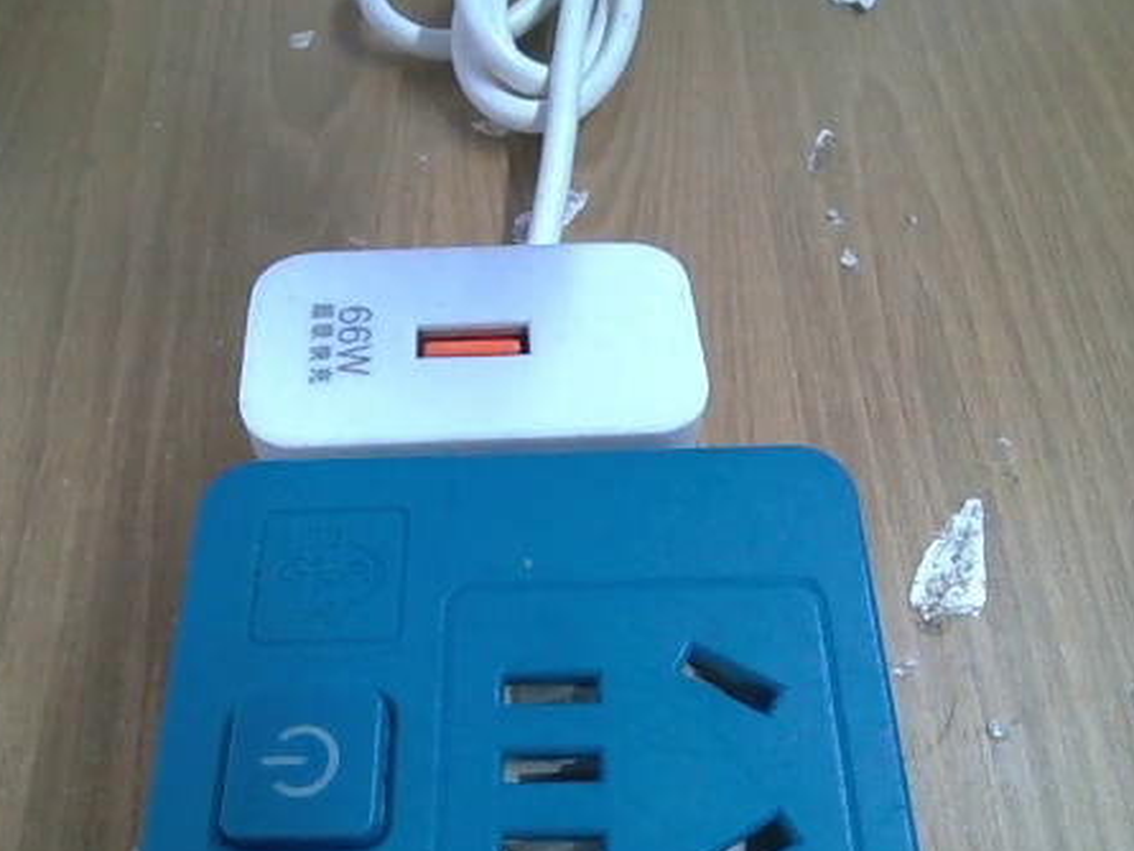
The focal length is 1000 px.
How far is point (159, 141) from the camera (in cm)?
24.3
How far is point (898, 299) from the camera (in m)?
0.22
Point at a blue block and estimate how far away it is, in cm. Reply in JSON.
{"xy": [569, 676], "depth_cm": 8.1}
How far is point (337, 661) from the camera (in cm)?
8.2
